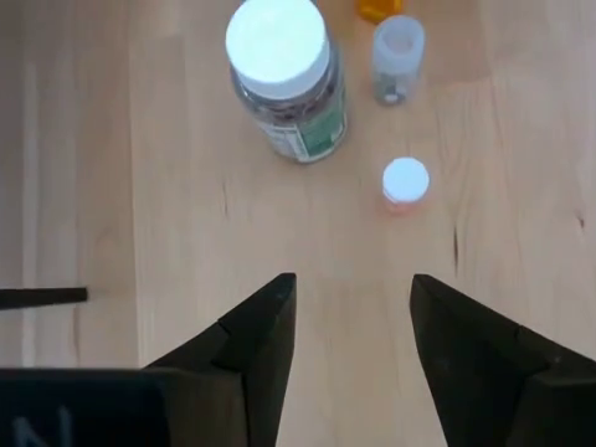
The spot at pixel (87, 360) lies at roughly 11.9 in from the camera.
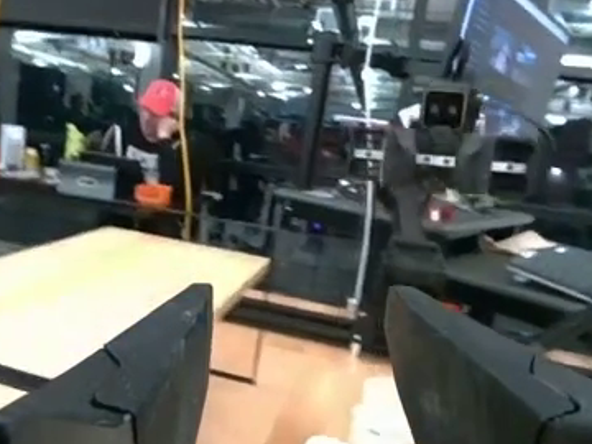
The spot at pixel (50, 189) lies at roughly 82.0 in from the camera.
